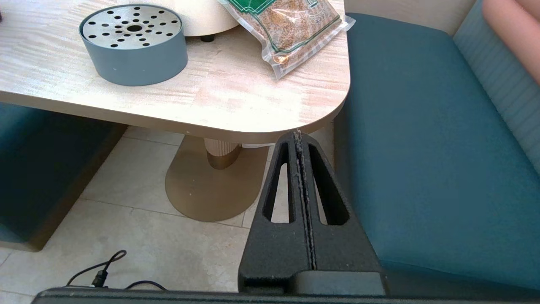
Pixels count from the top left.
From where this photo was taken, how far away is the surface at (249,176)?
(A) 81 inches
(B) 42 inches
(B) 42 inches
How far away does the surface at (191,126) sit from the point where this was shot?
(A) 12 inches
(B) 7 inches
(A) 12 inches
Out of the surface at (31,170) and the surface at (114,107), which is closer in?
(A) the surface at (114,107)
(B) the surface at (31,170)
(A) the surface at (114,107)
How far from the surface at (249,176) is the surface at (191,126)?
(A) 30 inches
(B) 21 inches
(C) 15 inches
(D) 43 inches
(A) 30 inches
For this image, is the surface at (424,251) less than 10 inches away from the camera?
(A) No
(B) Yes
(A) No
